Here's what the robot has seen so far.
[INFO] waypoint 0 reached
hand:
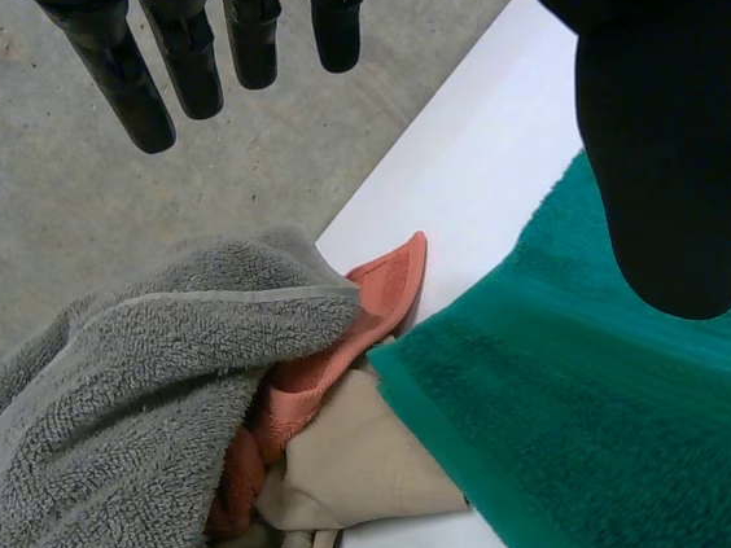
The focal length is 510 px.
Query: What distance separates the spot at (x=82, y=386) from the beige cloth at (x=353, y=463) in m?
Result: 0.129 m
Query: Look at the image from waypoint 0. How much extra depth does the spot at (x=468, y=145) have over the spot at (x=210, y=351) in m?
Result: 0.232 m
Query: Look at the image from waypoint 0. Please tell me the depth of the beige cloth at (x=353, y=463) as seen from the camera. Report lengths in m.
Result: 0.249 m
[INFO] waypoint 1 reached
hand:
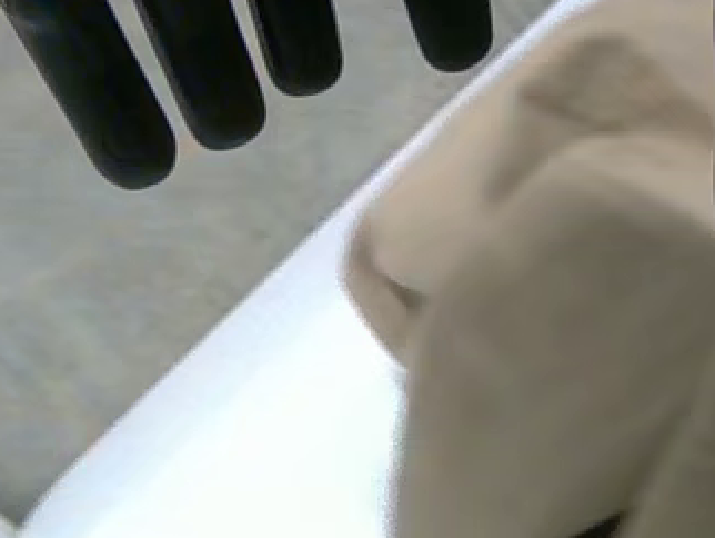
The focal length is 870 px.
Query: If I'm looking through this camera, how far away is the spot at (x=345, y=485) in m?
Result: 0.350 m
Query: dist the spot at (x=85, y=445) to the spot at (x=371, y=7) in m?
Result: 0.407 m
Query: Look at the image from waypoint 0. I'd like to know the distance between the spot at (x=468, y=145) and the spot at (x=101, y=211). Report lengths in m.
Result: 0.429 m
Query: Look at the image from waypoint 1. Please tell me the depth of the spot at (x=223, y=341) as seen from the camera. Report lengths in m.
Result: 0.650 m
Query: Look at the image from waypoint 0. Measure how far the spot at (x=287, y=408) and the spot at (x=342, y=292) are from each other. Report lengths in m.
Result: 0.076 m
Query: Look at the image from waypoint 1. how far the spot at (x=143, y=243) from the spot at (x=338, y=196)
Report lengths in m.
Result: 0.154 m
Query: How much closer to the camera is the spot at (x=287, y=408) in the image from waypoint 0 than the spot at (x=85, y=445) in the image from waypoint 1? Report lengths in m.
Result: 0.420 m
